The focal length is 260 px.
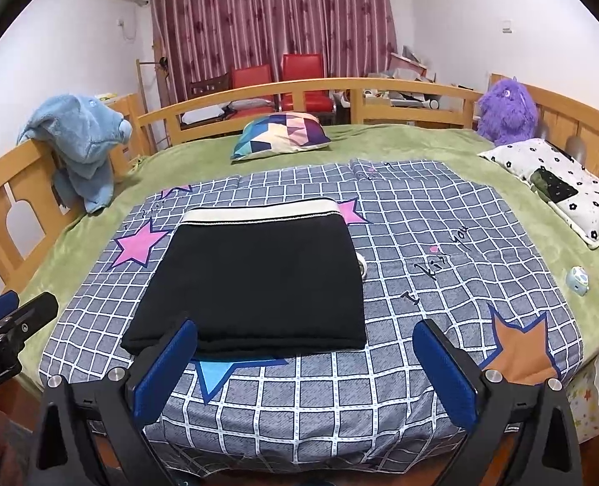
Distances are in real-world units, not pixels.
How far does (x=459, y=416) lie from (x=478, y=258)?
417 millimetres

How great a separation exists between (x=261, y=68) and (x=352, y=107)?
56.28 inches

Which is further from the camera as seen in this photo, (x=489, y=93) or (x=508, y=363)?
(x=489, y=93)

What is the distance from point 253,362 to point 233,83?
244.0 centimetres

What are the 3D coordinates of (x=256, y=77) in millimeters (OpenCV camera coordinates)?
(-400, -1524, 1990)

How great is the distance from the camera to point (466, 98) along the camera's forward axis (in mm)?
1017

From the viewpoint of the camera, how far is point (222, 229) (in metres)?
0.436

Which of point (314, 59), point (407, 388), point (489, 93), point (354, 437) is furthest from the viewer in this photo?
point (314, 59)

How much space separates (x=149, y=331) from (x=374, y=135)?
3.482ft

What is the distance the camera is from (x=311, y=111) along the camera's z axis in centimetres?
182.7

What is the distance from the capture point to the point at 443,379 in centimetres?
7.8

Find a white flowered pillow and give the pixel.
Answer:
(589, 205)

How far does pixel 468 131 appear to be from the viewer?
1084 mm

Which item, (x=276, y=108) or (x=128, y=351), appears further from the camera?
(x=276, y=108)

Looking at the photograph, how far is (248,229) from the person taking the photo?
42.7 centimetres

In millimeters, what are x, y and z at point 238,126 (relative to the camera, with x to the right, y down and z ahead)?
(-305, -581, 1159)

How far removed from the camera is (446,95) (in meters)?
1.024

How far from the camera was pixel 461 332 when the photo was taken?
0.887 ft
